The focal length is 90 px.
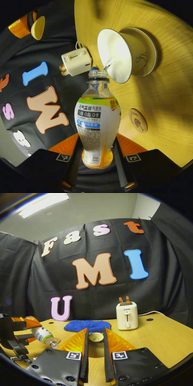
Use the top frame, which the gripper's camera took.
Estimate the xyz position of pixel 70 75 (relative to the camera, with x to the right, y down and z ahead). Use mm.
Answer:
(-213, -194, 672)

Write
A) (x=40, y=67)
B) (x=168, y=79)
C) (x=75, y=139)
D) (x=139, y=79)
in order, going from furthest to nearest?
(x=40, y=67) > (x=139, y=79) > (x=75, y=139) > (x=168, y=79)

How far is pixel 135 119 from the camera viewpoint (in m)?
0.229

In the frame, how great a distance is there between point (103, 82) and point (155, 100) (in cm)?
10.0

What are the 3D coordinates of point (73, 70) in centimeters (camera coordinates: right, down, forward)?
(-14.2, -18.7, 49.9)

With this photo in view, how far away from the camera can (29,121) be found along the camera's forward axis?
0.616m

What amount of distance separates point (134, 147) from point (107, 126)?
0.049m

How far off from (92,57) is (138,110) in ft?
1.300

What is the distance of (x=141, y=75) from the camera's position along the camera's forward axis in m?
0.109

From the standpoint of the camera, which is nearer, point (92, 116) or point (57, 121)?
point (92, 116)

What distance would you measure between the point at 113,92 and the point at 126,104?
100 mm

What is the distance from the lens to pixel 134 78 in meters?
0.164

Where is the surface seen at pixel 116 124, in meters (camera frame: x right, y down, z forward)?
(0.023, 0.037, 0.092)

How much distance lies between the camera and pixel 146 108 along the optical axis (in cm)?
16.0

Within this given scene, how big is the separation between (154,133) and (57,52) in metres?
0.811

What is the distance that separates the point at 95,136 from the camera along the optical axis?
88 mm

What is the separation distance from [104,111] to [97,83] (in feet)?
0.128

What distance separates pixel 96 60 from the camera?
39.7 centimetres

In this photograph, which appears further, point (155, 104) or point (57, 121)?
point (57, 121)

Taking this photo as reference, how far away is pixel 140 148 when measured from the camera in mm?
75

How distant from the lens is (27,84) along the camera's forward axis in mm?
610

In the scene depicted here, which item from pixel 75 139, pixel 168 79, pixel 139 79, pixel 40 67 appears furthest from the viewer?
pixel 40 67

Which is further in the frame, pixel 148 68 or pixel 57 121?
pixel 57 121
